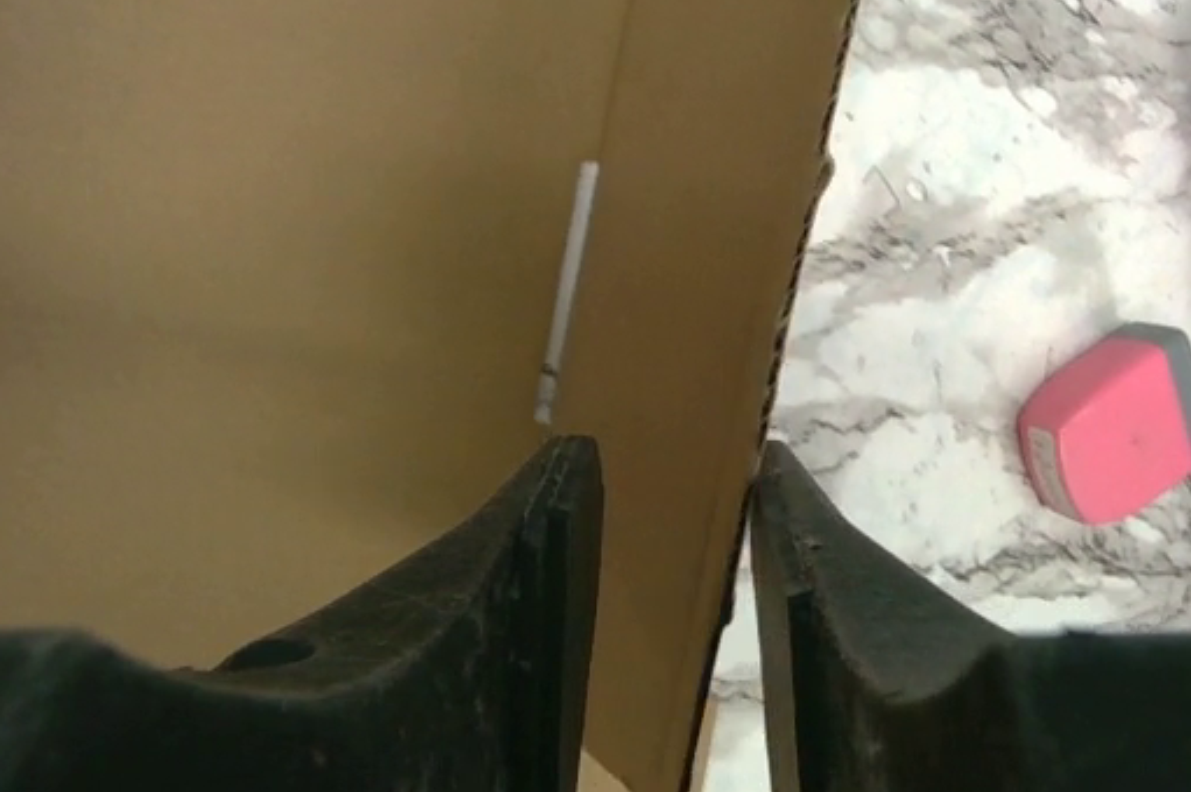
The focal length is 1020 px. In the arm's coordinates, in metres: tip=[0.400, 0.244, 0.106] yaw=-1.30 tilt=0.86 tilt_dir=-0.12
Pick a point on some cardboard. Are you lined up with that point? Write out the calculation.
Cardboard: pixel (189, 40)
Spot straight below the gripper: (532, 385)
Gap right in the picture ~ -0.065 m
Gap up in the picture ~ 0.071 m
Picture right, in the arm's axes = (cos(yaw), sin(yaw)) = (cos(-1.30), sin(-1.30)) = (0.267, -0.964)
Picture up, in the arm's axes = (-sin(yaw), cos(yaw)) = (0.964, 0.267)
Move = gap right * picture right + gap up * picture up = -0.065 * (0.267, -0.964) + 0.071 * (0.964, 0.267) = (0.051, 0.082) m
Target = tip + move = (0.400, 0.244) + (0.051, 0.082) = (0.451, 0.326) m
Length of the move = sqrt(0.051**2 + 0.082**2) = 0.097 m
Lined up (within 0.02 m)? 0.097 >= 0.02, so no
